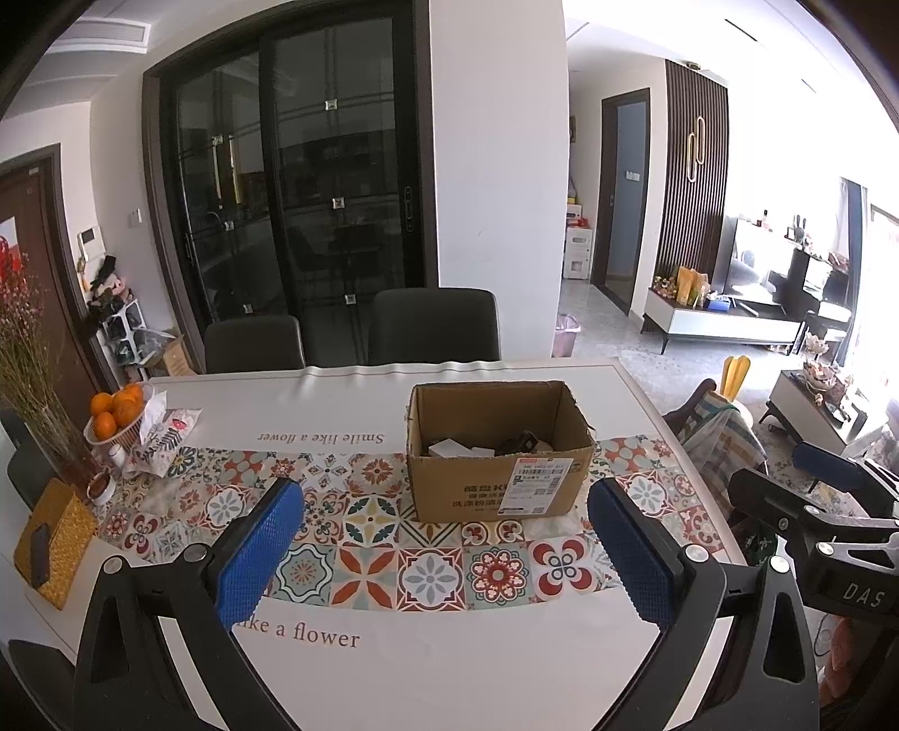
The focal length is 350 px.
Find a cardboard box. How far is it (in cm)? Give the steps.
Pixel: (476, 415)
Opposite edges: (498, 382), (502, 519)
Apparent span = √((502 - 498)² + (519 - 382)²) = 137 px
Actual span ≈ 20.2 cm
Distance from the camera = focal length × actual span / apparent span = 350 × 20.2 / 137 = 51.6 cm
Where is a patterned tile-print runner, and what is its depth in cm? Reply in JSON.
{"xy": [360, 549], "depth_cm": 44.5}
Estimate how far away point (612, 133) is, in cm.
254.0
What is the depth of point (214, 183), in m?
1.305
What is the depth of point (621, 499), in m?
0.090
